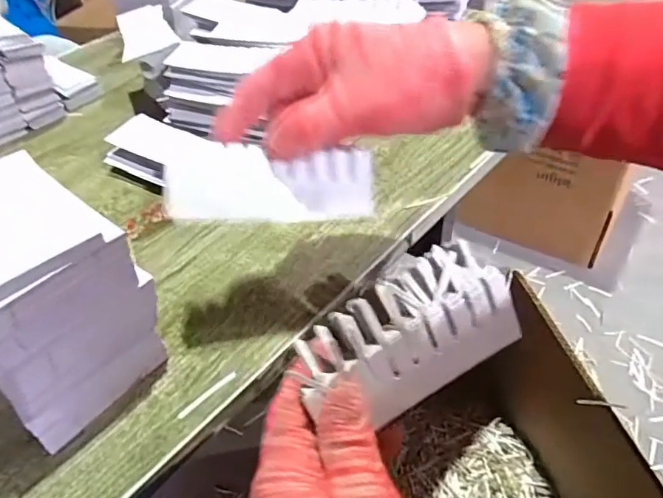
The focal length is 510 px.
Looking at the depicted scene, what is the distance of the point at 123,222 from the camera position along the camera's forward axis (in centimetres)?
41.5

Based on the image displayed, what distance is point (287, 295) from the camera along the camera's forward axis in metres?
0.35

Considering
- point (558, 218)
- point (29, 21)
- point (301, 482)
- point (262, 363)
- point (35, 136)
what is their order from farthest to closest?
1. point (29, 21)
2. point (558, 218)
3. point (35, 136)
4. point (262, 363)
5. point (301, 482)

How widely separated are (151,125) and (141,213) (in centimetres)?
9.5

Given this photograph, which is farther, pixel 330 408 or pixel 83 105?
pixel 83 105

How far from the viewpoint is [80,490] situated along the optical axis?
10.08 inches

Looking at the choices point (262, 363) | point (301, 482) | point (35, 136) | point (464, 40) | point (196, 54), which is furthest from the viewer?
point (35, 136)

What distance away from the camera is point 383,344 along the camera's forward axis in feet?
0.80

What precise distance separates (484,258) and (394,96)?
2.683ft

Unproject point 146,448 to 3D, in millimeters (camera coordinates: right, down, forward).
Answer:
(-100, 107, 271)

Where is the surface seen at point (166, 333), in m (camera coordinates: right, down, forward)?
(-0.107, 0.055, 0.327)

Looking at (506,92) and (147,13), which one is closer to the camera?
(506,92)

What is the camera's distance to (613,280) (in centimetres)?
96.4

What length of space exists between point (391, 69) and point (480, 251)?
2.708ft

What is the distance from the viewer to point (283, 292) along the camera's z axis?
350 millimetres

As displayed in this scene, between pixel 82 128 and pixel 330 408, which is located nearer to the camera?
pixel 330 408

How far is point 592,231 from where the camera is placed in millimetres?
1146

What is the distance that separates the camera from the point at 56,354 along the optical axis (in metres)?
0.25

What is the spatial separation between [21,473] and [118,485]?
0.185 feet

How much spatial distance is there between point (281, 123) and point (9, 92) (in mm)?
382

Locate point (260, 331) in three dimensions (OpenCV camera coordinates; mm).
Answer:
(-45, 52, 324)

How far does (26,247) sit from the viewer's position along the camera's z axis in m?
0.24

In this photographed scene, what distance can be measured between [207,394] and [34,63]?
41.6 cm
